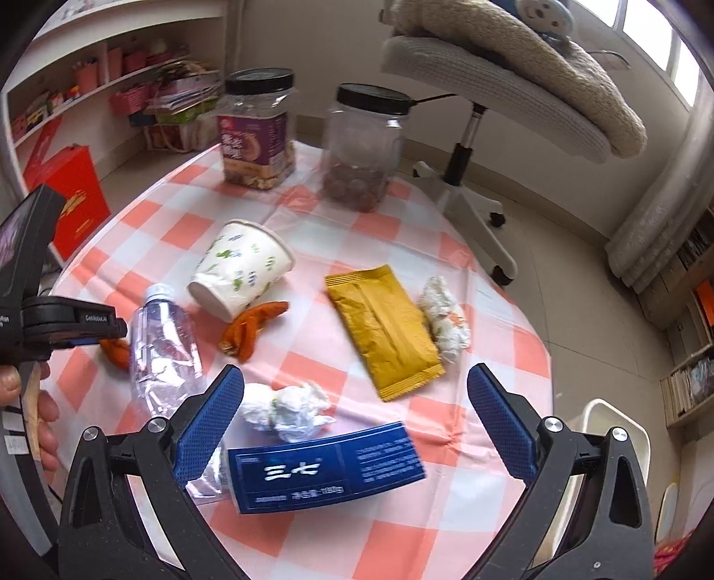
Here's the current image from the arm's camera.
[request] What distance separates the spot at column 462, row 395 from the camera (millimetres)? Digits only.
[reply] 224
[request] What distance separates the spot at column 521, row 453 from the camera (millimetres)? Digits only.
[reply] 61
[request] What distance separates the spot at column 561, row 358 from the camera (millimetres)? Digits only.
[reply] 592
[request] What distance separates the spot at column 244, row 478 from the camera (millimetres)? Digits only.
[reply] 116
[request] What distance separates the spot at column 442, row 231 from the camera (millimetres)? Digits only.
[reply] 360
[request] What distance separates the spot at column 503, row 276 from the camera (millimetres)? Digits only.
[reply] 675
